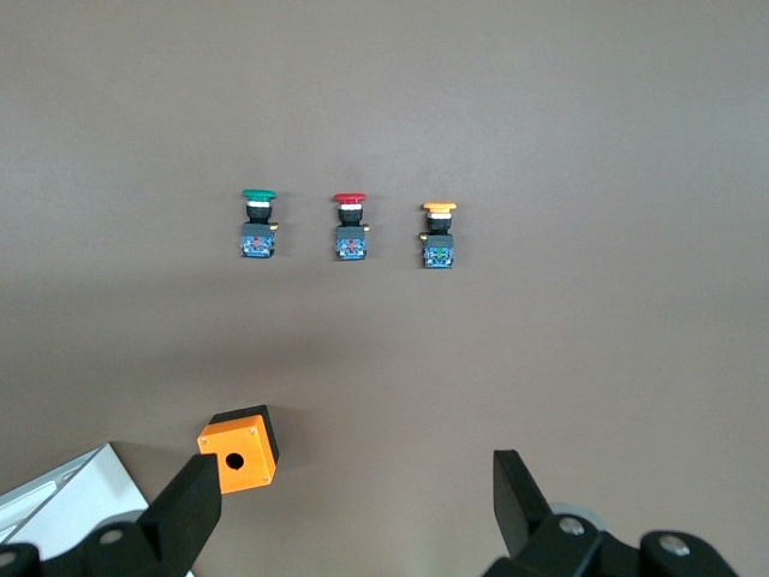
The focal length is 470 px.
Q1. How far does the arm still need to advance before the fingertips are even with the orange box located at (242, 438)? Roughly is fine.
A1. roughly 37 cm

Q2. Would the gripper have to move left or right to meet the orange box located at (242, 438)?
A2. left

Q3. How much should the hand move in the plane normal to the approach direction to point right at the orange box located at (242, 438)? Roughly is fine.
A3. left 16 cm / down 16 cm

